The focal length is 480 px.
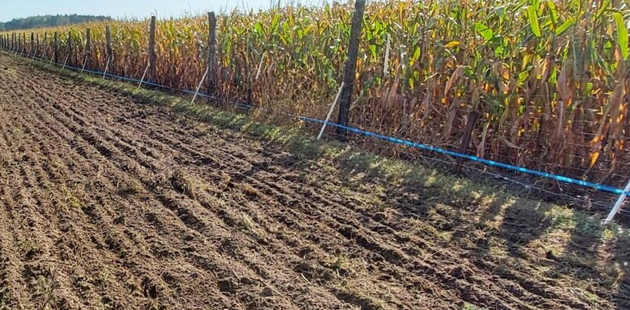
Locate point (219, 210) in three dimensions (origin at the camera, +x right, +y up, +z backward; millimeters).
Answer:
(-880, -524, -4555)

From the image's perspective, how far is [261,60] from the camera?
944 cm

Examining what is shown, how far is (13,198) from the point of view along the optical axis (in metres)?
5.20

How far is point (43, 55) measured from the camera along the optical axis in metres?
29.6

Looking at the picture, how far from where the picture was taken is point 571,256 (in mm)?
3284

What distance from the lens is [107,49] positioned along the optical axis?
1780cm

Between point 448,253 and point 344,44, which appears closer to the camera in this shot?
point 448,253

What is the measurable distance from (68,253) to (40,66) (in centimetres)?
2370

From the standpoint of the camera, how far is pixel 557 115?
4.60 metres

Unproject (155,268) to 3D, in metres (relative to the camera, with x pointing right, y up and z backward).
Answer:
(-1.17, -0.84, -3.60)

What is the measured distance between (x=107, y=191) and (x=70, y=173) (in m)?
0.98

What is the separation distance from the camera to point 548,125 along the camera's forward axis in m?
4.72

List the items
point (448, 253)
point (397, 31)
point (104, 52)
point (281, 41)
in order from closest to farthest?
point (448, 253), point (397, 31), point (281, 41), point (104, 52)

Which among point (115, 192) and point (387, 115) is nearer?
point (115, 192)

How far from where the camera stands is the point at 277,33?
360 inches

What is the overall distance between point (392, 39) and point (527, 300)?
4.46 meters

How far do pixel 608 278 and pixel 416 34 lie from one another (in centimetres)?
403

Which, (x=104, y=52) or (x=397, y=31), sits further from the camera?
(x=104, y=52)

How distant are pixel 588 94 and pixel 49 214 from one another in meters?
5.23

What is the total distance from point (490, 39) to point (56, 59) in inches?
1006

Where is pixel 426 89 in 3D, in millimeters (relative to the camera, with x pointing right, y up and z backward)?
(1386, 806, -5984)

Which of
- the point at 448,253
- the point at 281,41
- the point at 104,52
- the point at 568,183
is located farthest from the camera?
the point at 104,52

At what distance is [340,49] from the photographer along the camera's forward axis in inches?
295
